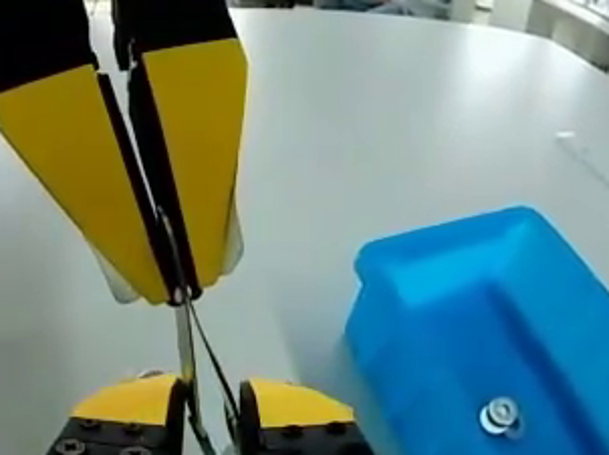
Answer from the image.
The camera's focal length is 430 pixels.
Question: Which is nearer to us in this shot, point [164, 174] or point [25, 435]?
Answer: Between point [164, 174] and point [25, 435], the one that comes first in depth is point [164, 174].

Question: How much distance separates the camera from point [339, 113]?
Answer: From where the picture was taken, point [339, 113] is about 0.377 meters away.

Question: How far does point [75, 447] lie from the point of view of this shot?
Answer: The depth of point [75, 447] is 0.064 meters.

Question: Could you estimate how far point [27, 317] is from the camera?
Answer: The estimated depth of point [27, 317] from the camera is 0.172 meters.

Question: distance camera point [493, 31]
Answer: Point [493, 31] lies at roughly 0.824 meters from the camera.

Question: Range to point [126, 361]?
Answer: In this image, the depth of point [126, 361] is roughly 0.170 meters.

